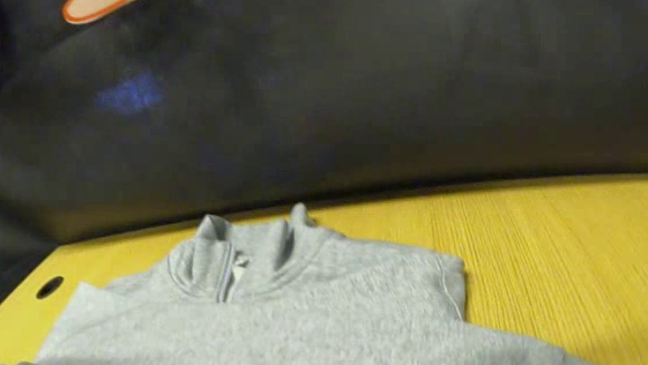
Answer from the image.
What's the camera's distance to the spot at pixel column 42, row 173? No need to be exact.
About 42 centimeters.
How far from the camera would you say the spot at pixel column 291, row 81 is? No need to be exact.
About 37 centimeters.
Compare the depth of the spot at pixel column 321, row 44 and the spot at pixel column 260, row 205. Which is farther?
The spot at pixel column 260, row 205.
